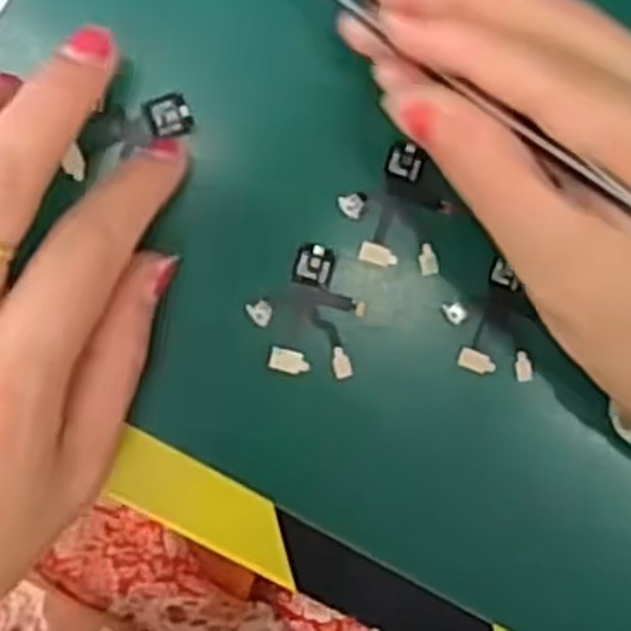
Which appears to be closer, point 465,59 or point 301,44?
point 465,59

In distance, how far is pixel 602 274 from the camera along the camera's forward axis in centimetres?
21.6

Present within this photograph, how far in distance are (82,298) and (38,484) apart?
44 millimetres

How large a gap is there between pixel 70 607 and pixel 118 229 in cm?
27.2

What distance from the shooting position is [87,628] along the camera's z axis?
1.453 ft

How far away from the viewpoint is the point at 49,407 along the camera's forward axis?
21.8 cm

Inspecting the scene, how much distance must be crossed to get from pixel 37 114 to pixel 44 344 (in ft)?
0.17

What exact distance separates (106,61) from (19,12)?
0.141 ft

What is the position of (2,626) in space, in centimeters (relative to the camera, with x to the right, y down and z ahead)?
(-13.6, 13.5, 44.9)

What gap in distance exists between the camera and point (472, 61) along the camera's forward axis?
203mm

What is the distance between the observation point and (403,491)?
295 mm

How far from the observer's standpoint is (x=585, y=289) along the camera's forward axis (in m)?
0.22

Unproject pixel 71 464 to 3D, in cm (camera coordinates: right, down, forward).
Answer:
(-5.7, 3.5, 23.6)

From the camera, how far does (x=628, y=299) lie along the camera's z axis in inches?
8.55

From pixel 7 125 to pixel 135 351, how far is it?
6.4 centimetres

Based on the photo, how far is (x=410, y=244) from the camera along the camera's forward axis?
274mm

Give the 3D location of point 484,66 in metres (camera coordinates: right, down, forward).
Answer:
(0.037, -0.054, 0.203)

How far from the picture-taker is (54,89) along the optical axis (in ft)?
0.72

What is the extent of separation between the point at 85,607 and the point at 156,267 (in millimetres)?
249
